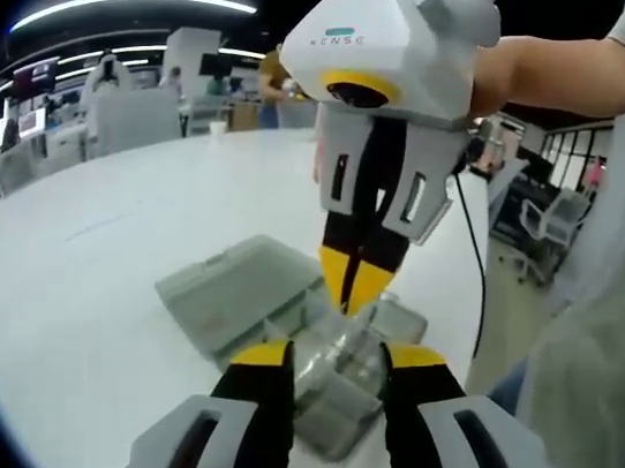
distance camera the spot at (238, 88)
That's 3.520 metres.

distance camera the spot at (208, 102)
That's 2.536 metres.

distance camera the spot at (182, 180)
That's 0.533 metres.

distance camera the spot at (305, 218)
That's 0.453 metres.

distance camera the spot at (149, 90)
That's 0.847 metres.

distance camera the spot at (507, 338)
That's 1.119 metres.

